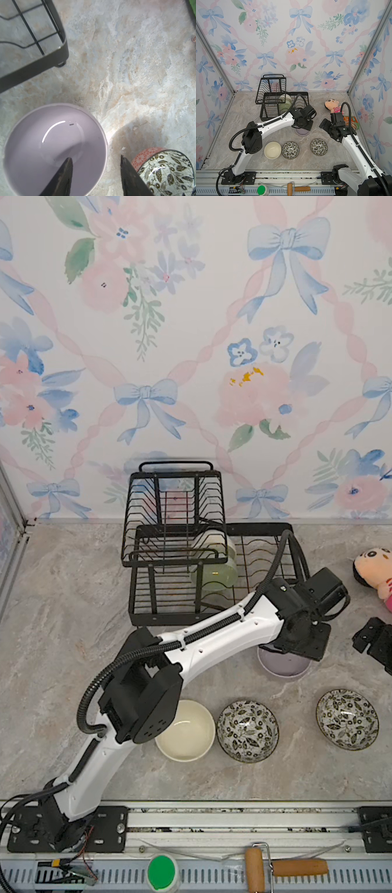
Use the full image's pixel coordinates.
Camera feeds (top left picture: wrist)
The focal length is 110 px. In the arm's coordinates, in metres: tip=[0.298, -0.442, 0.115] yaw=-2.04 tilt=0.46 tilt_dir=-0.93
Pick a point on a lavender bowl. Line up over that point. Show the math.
Lavender bowl: at (44, 144)
Going straight down, the gripper lands at: (85, 129)
Error right in the picture ≈ -0.064 m
Error up in the picture ≈ -0.019 m
Picture right, in the arm's axes = (cos(yaw), sin(yaw)) = (cos(-2.04), sin(-2.04)) = (-0.452, -0.892)
Picture up, in the arm's axes = (-sin(yaw), cos(yaw)) = (0.892, -0.452)
Move = error right × picture right + error up × picture up = -0.064 × (-0.452, -0.892) + (-0.019) × (0.892, -0.452) = (0.012, 0.066) m
Goal = tip + move = (0.298, -0.442) + (0.012, 0.066) = (0.310, -0.376) m
Length of the move = √(0.012² + 0.066²) = 0.067 m
Lined up already (within 0.02 m)? 0.067 ≥ 0.02, so no
